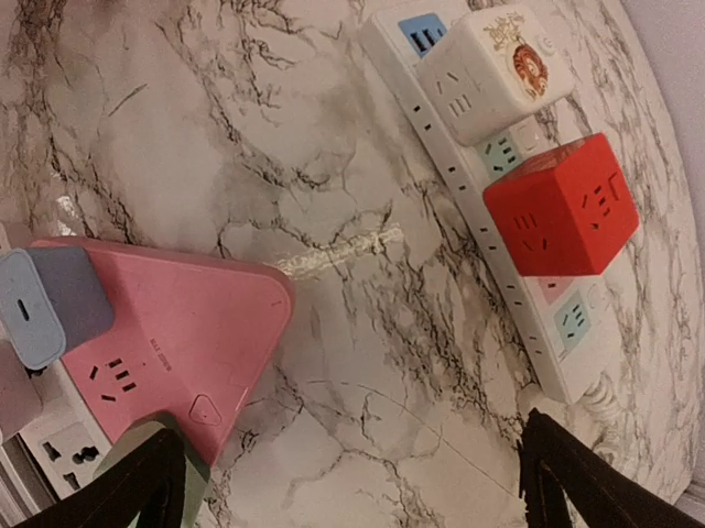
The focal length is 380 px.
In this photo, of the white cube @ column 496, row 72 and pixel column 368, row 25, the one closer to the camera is the white cube @ column 496, row 72.
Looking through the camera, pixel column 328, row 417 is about 21 cm away.
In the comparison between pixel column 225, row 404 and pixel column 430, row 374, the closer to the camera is pixel column 225, row 404.
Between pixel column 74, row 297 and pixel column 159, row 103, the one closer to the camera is pixel column 74, row 297.
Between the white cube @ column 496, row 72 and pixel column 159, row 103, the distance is 18 cm.
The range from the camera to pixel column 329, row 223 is 21 cm.
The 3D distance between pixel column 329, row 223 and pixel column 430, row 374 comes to 11 cm.
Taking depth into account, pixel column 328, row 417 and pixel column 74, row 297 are 15 cm apart.
